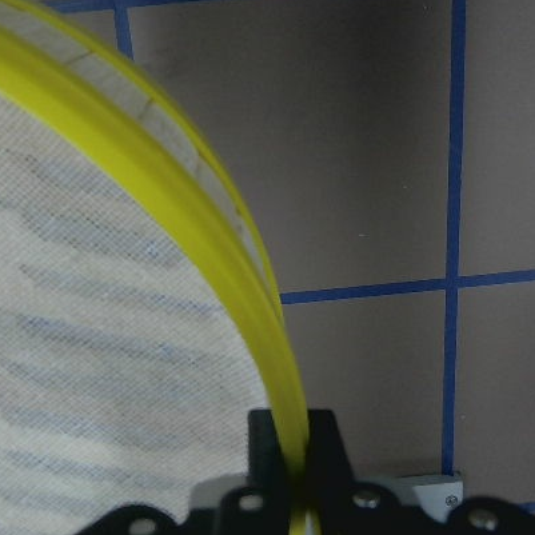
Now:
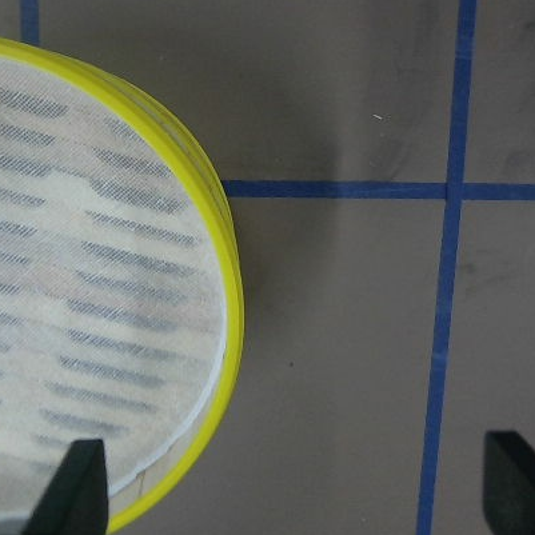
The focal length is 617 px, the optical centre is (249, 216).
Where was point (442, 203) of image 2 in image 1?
[111, 13]
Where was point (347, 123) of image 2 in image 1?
out of view
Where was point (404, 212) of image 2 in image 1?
[80, 24]
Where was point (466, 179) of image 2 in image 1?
out of view
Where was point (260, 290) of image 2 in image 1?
out of view
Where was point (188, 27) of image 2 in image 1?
out of view
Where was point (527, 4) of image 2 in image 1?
out of view
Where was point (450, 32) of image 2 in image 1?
out of view
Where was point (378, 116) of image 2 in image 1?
out of view
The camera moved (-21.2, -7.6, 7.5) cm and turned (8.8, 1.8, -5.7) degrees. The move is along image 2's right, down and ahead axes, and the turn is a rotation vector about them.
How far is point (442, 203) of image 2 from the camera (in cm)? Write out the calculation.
Match in image 1: (111, 13)
Lens distortion: small
Without the rotation = (111, 13) rotated by (-8.8, -1.8, 5.7) degrees = (112, 100)
Disparity in x = 112 - 442 = -330 px
Pixels from centre = 112 - 249 = -137 px
Depth = (focal length * move right - pixels from centre * move ahead) / disparity = (617 * (-21.2) - (-137) * 7.5) / (-330) = (-13080.4 - (-1027.5)) / (-330) = -12052.9 / (-330) = 36.5 cm
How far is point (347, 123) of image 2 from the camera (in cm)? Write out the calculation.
Match in image 1: out of view, so can't triangulate
Depth by eye ≈ 35.4 cm
